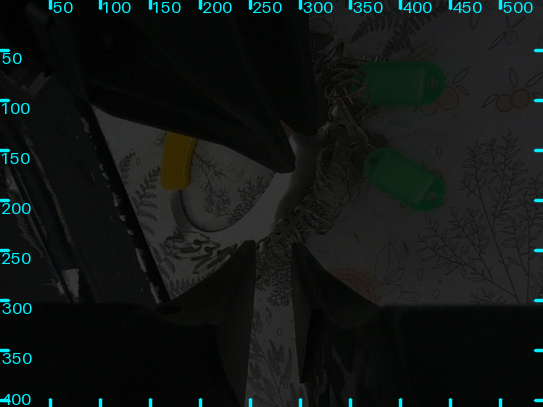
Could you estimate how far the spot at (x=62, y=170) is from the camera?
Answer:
21 centimetres.
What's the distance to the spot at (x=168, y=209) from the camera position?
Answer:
21 centimetres.
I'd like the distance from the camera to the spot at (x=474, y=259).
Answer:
19 centimetres.
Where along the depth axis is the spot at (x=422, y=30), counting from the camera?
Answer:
17 centimetres.
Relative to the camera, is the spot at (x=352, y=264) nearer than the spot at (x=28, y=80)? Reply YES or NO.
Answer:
NO.
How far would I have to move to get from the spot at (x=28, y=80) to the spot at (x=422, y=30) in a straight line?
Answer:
18 centimetres.
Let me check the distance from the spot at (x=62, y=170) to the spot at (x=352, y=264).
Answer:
19 centimetres.
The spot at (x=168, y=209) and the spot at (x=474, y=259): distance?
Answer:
18 centimetres.
